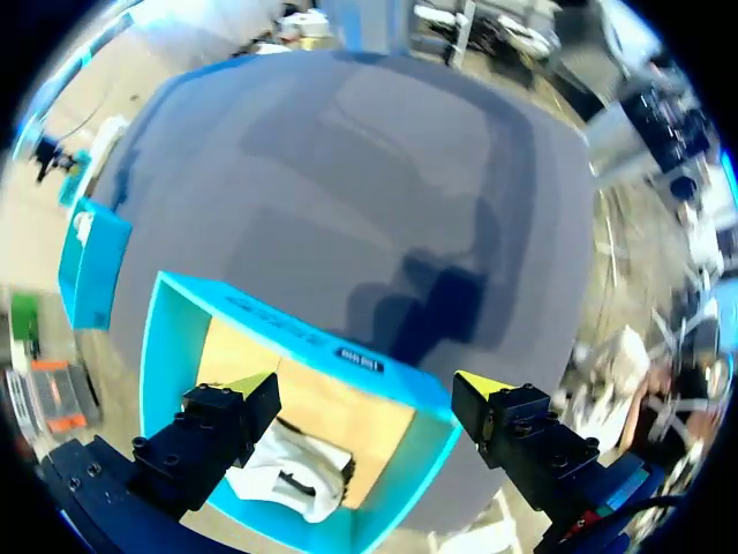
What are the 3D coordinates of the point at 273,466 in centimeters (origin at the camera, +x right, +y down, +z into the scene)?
(-11.4, 22.6, 22.0)

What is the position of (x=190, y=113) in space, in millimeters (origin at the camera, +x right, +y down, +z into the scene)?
(-514, -493, 438)

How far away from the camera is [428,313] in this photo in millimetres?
328

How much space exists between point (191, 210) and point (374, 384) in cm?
46.6

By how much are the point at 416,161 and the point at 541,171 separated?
252 millimetres

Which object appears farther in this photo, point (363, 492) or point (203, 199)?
point (203, 199)

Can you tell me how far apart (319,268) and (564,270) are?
1.338 feet

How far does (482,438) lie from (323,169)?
40.2cm

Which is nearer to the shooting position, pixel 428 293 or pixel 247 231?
pixel 428 293

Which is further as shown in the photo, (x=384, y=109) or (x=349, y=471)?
(x=384, y=109)

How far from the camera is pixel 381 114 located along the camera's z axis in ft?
1.232

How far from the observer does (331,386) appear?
32.4cm

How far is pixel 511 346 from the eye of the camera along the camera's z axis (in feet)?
1.025

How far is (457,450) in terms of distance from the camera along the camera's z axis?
0.300 metres

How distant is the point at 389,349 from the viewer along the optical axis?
32.7 centimetres

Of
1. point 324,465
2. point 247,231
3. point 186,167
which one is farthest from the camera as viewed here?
point 186,167

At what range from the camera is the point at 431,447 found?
0.202 metres

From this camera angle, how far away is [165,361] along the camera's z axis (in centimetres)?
24.9

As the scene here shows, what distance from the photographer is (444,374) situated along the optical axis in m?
0.316

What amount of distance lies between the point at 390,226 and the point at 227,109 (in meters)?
0.524

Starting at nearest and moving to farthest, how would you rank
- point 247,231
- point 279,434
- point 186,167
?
1. point 279,434
2. point 247,231
3. point 186,167

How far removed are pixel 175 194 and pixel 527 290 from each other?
713 mm

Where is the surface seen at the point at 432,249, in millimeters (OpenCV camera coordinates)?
(94, -47, 339)
